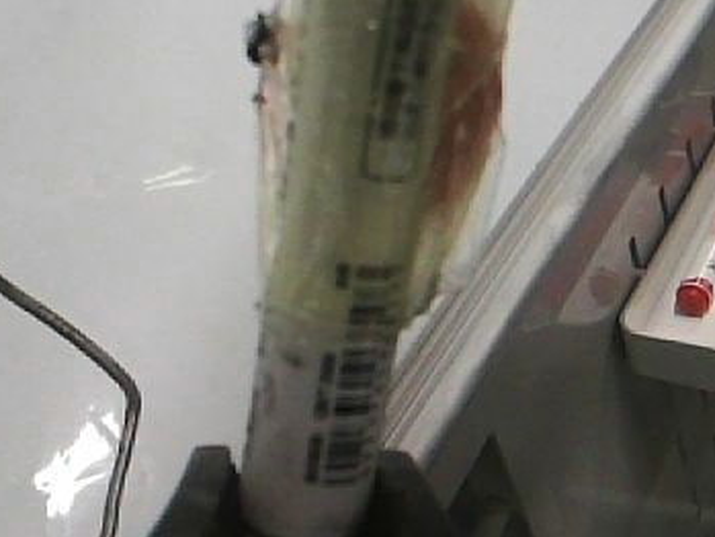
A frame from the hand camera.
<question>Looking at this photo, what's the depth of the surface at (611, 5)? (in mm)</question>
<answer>364mm.</answer>
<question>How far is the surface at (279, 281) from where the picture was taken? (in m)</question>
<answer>0.098m.</answer>
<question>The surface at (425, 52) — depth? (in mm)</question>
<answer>90mm.</answer>
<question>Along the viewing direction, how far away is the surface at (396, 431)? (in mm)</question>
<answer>251mm.</answer>
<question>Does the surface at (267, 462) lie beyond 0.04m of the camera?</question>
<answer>Yes.</answer>
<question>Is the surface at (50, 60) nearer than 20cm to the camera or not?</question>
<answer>No.</answer>
